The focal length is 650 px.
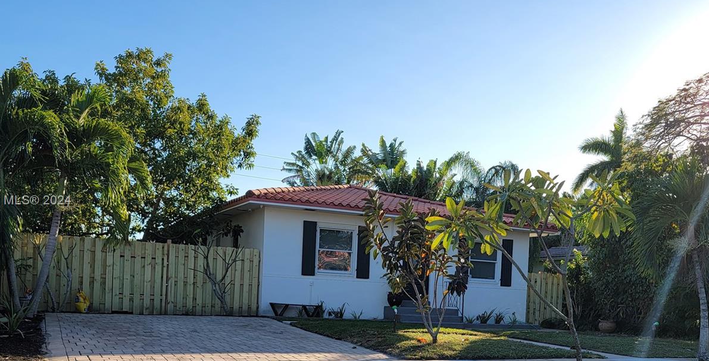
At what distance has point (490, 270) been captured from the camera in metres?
19.7

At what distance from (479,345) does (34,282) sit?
991 cm

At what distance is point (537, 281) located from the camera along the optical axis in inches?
787

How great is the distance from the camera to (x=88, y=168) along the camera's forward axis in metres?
11.5

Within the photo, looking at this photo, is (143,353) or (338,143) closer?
(143,353)

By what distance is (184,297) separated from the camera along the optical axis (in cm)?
1598

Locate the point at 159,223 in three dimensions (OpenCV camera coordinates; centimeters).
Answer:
(-606, 133, 2027)

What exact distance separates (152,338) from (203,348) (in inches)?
50.9

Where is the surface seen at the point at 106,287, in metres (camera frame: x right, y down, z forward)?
(-5.78, 2.49, 15.15)

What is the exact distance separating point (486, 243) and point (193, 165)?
44.3 ft

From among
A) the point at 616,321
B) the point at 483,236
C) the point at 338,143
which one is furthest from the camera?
the point at 338,143

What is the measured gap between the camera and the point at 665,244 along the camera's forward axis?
36.8 feet

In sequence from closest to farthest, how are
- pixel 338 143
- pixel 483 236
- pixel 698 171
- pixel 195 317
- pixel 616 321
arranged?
pixel 483 236
pixel 698 171
pixel 195 317
pixel 616 321
pixel 338 143

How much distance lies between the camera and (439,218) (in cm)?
881

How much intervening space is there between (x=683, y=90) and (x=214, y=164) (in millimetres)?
13594

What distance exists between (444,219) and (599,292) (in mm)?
12180

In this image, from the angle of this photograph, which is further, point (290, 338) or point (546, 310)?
point (546, 310)

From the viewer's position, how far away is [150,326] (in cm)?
1294

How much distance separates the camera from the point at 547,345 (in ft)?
43.7

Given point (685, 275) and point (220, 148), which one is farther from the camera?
point (220, 148)

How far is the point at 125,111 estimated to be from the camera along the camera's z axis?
19747 mm

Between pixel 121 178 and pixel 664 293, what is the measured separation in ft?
42.8

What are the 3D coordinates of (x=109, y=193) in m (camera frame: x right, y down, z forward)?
(-4.40, 0.24, 11.75)
